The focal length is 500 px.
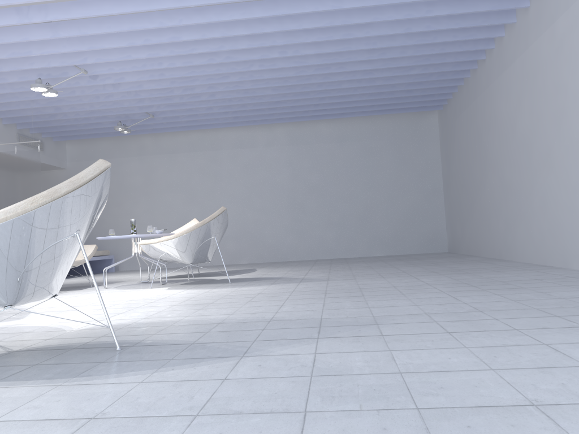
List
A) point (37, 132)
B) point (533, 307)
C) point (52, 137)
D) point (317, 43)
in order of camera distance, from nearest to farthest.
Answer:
point (533, 307) → point (317, 43) → point (37, 132) → point (52, 137)

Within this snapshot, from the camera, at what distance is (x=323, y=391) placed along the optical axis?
127 centimetres

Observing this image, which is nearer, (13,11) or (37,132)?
(13,11)

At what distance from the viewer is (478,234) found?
6926mm

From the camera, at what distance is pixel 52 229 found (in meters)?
1.82

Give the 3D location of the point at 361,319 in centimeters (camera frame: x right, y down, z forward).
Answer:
(34, 48, 235)

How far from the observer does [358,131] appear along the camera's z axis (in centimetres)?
914

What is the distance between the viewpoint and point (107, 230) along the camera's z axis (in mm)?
9494

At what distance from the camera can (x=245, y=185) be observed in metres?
9.28

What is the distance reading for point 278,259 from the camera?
9.18 m

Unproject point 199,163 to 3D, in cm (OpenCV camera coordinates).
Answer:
(-168, -101, 938)

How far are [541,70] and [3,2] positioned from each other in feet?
15.3

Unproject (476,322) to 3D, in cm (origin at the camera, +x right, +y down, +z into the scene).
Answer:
(78, 44, 209)

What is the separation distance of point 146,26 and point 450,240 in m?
6.12

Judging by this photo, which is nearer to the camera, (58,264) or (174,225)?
(58,264)

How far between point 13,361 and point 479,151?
6120mm

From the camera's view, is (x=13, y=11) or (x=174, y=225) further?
(x=174, y=225)

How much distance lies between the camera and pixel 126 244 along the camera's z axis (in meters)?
9.45

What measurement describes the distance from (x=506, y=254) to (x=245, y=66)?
12.5 ft

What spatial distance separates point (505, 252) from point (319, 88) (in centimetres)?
327

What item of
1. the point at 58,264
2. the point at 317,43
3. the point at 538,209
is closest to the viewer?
the point at 58,264

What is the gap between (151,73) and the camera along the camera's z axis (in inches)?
242

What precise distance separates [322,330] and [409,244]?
23.5ft
